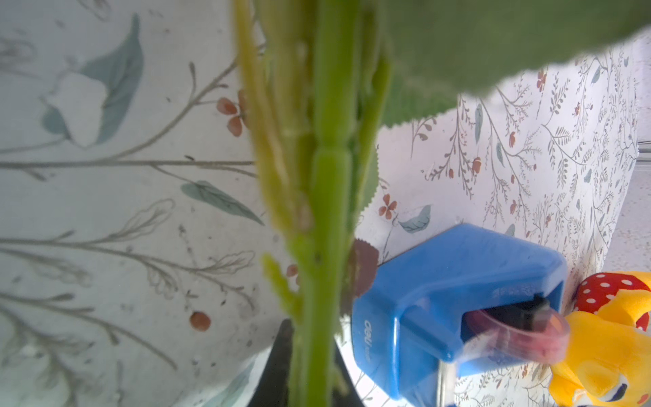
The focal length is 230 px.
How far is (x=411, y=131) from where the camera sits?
0.12 m

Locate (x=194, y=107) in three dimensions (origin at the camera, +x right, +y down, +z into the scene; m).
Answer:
(-0.036, -0.028, 0.072)

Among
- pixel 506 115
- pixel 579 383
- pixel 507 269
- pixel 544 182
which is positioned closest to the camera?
pixel 507 269

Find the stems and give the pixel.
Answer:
[327, 197]

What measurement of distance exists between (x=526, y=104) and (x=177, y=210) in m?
0.26

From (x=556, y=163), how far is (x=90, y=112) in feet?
1.17

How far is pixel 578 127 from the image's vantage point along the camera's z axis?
24.9cm

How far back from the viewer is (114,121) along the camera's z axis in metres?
0.06

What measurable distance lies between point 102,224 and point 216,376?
63 millimetres

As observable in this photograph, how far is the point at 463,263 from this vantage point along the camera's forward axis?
12.7cm

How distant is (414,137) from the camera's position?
126mm

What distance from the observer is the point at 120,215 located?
0.07 m

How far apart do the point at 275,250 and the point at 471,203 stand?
154mm

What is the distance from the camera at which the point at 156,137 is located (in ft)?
0.22

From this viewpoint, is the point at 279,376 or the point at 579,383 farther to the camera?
the point at 579,383

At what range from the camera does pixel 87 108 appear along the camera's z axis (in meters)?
0.06

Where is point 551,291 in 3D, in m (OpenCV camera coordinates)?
(0.130, 0.045, 0.121)

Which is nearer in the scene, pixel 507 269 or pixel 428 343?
pixel 428 343
